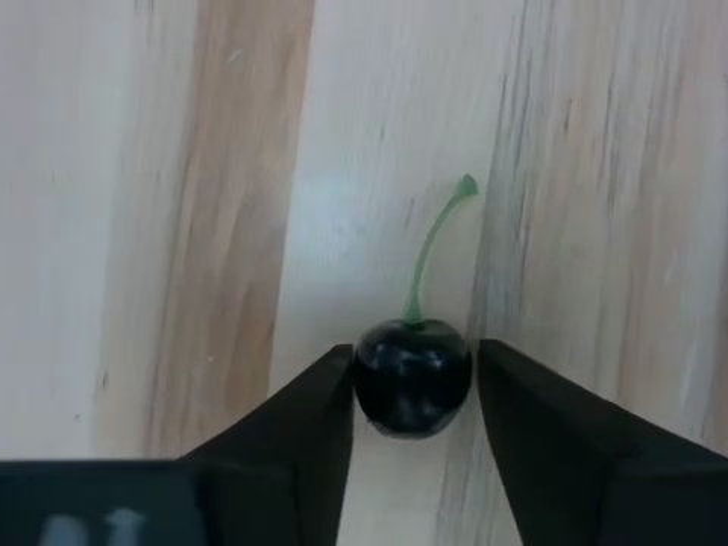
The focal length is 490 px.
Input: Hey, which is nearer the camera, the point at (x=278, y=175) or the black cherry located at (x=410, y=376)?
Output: It looks like the black cherry located at (x=410, y=376) is nearer.
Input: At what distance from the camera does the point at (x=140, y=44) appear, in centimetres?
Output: Approximately 12.0cm.
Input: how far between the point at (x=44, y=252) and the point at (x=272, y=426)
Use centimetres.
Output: Looks like 9.4cm.
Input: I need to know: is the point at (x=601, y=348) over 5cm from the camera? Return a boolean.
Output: true
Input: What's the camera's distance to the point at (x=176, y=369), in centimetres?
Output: Somewhere near 12.2cm.
